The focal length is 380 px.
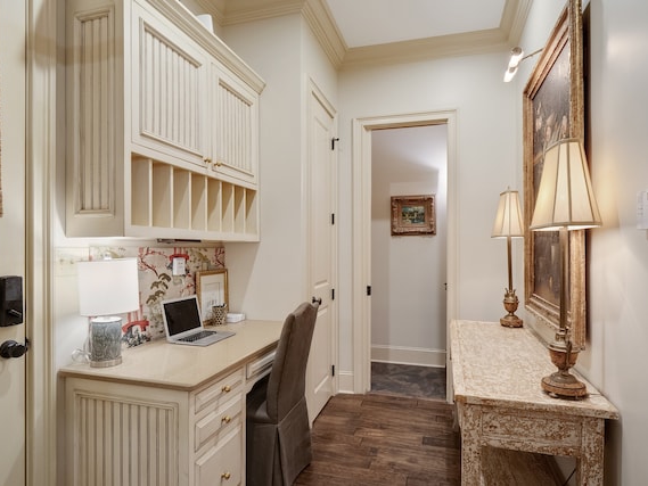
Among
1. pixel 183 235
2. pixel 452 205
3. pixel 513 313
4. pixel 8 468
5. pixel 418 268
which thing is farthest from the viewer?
pixel 418 268

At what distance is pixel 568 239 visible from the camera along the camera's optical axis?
141 cm

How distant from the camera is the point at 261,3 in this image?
2535 millimetres

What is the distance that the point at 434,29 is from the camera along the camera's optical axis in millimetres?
2885

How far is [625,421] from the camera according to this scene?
1.13 meters

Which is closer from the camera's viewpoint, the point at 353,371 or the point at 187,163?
the point at 187,163

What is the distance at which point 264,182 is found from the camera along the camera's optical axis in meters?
2.59

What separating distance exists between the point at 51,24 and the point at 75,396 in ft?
4.86

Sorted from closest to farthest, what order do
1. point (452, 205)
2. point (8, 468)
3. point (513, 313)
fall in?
point (8, 468) → point (513, 313) → point (452, 205)

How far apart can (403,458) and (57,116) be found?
2.52 m

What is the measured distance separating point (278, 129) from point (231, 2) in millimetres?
903

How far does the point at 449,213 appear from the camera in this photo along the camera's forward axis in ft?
9.93

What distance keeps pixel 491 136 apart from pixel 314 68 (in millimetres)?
1453

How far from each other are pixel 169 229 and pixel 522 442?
65.1 inches

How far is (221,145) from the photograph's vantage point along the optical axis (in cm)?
218

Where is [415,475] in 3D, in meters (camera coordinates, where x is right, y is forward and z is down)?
(0.52, 2.14, 1.32)

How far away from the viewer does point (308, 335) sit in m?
2.08

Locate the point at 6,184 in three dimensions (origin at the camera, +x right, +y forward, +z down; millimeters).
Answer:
(-1130, 1394, -207)

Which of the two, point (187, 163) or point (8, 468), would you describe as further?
point (187, 163)

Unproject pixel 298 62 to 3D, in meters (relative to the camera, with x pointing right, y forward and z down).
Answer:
(-0.16, 2.51, -1.19)

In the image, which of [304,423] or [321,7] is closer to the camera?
[304,423]

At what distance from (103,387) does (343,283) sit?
208 cm

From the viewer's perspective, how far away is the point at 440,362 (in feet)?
13.1
